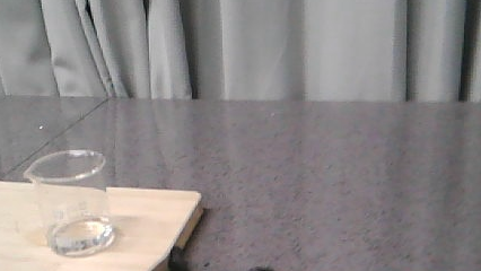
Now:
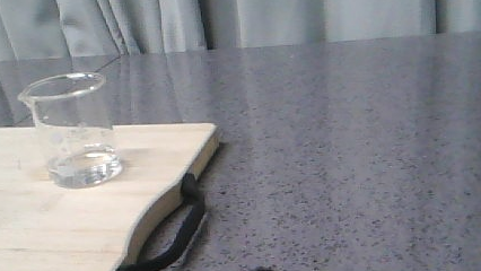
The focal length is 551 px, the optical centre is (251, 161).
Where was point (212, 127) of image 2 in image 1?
[198, 195]
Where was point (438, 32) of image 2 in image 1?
[408, 98]
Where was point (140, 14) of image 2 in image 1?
[130, 61]
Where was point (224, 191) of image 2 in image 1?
[207, 263]
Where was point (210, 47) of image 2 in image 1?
[195, 97]
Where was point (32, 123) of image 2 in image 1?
[23, 172]
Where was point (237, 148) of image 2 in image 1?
[220, 215]
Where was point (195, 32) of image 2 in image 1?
[182, 81]
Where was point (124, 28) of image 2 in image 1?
[114, 73]
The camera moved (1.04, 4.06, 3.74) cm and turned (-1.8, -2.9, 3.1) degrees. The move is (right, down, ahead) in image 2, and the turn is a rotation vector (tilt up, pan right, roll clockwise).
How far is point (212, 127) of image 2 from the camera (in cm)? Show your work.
In image 1: (198, 195)
Lens distortion: small
Without the rotation = (198, 195) rotated by (1.8, 2.9, -3.1) degrees = (228, 180)
Disparity in y = 180 - 127 = 53 px
Pixels from centre = 180 - 161 = 19 px
Depth = (focal length * move down - pixels from centre * move ahead) / disparity = (551 * 4.06 - 19 * 3.74) / 53 = (2237.06 - 71.06) / 53 = 2166 / 53 = 40.9 cm
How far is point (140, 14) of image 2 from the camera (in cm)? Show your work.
In image 1: (130, 61)
Lens distortion: small
Without the rotation = (130, 61) rotated by (1.8, 2.9, -3.1) degrees = (153, 50)
Disparity in y = 50 - 14 = 36 px
Pixels from centre = 50 - 161 = -111 px
Depth = (focal length * move down - pixels from centre * move ahead) / disparity = (551 * 4.06 - (-111) * 3.74) / 36 = (2237.06 - (-415.14)) / 36 = 2652.2 / 36 = 73.7 cm
